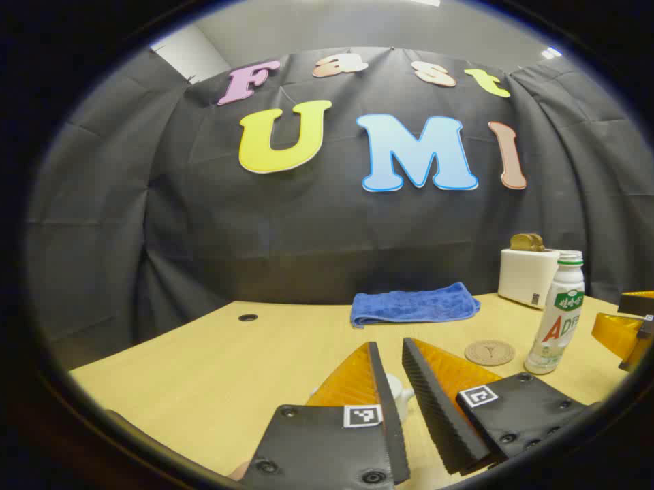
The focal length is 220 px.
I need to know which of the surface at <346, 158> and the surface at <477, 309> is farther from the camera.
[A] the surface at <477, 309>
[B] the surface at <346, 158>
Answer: B
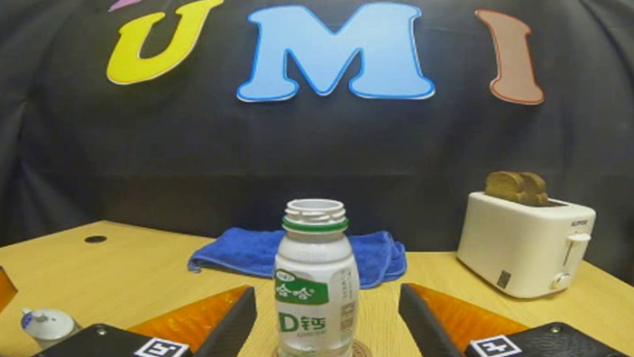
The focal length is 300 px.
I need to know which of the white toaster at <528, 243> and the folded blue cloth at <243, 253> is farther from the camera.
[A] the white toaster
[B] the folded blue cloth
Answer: B
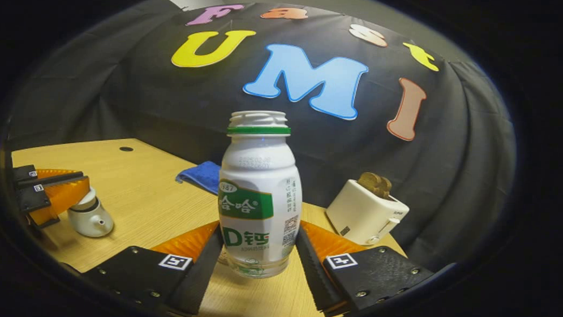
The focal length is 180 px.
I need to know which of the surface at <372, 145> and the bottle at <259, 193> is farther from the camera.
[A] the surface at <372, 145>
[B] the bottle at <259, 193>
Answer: A
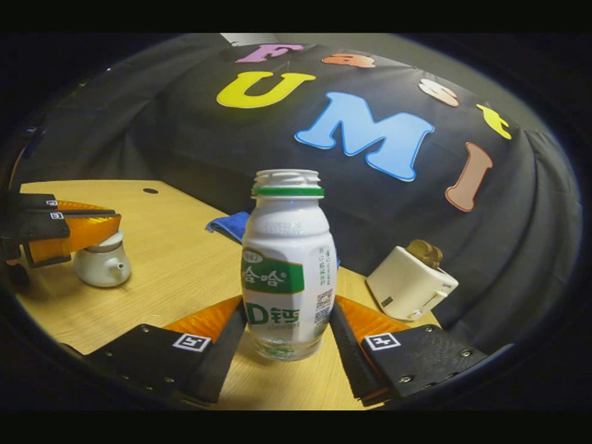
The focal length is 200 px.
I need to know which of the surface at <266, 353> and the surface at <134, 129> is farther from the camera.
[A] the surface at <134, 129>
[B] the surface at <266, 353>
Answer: A
